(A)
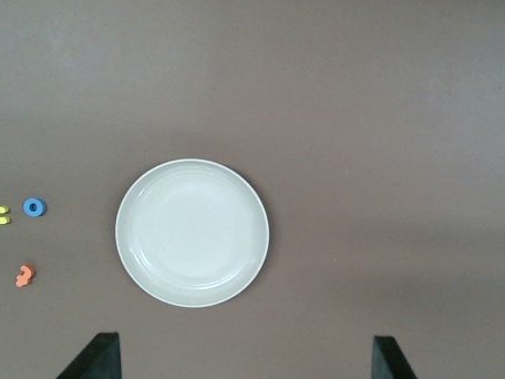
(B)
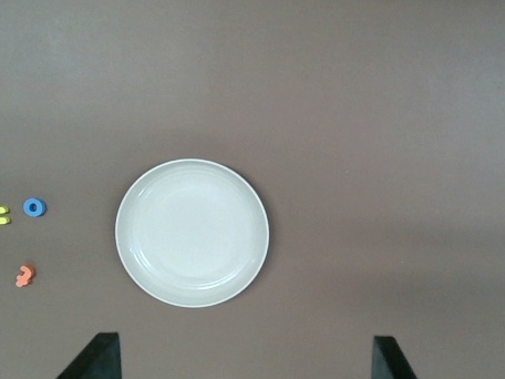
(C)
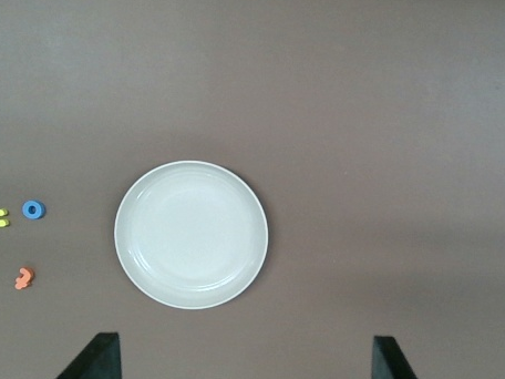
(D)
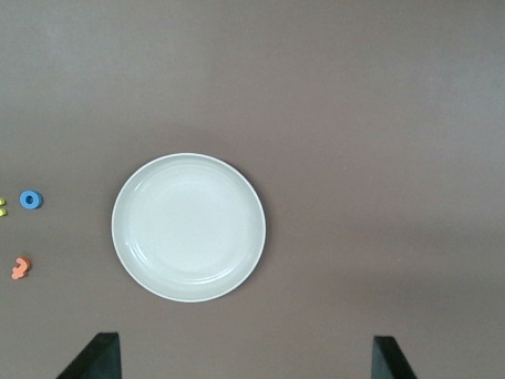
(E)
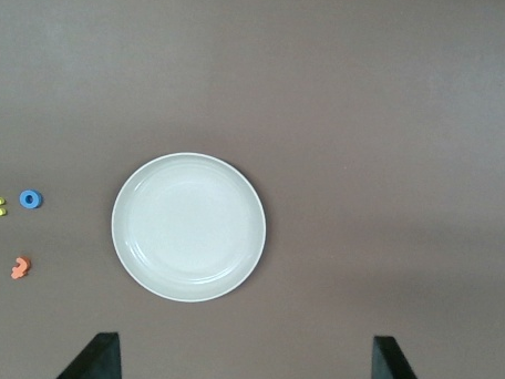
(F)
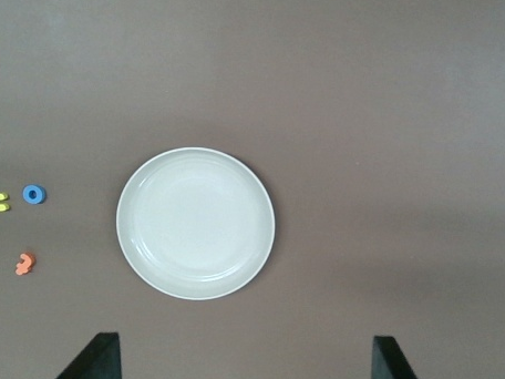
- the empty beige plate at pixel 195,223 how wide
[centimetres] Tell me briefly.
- 20.0 cm or so.
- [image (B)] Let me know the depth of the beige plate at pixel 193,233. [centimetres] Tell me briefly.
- The camera is 57.4 cm from the beige plate at pixel 193,233.
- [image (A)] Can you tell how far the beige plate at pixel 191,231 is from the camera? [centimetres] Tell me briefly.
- 57.4 cm or so.
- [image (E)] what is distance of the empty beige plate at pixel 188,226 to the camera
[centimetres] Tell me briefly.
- I'd say 57.1 cm.
